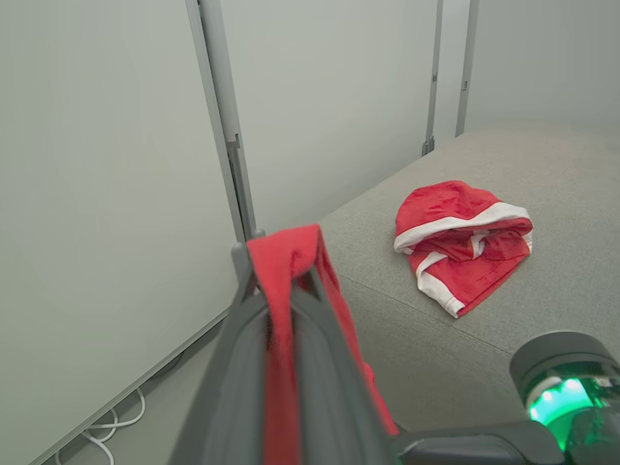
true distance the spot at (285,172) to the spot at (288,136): 9.6 centimeters
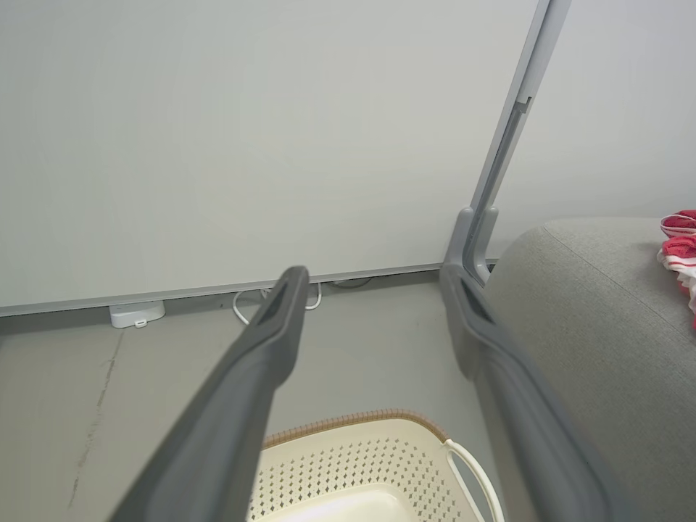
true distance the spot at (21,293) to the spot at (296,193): 49.0 centimeters
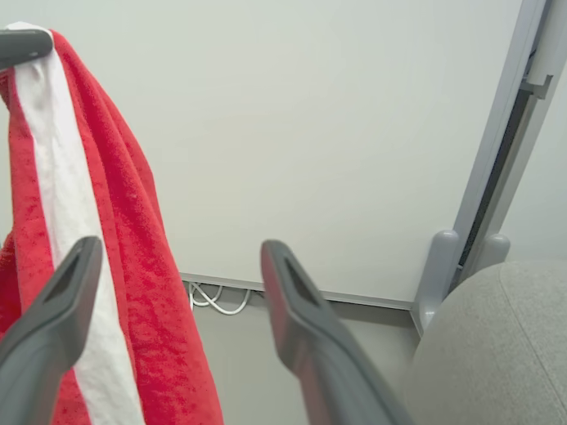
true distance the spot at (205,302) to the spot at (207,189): 27.6 centimeters
